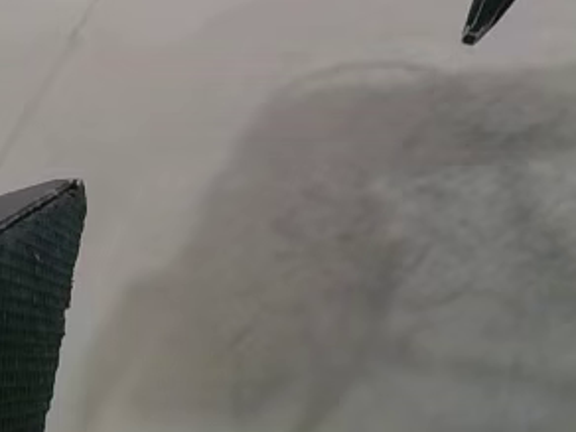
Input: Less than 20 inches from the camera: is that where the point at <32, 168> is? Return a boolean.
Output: true
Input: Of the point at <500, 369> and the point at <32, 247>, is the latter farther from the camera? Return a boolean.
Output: false
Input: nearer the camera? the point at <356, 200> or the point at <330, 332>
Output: the point at <330, 332>
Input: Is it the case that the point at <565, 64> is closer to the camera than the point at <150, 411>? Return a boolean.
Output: false
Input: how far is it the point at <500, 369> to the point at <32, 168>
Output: 9.7 inches
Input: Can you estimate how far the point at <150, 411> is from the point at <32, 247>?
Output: 7.3 inches
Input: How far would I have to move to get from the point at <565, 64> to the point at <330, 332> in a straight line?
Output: 7.1 inches
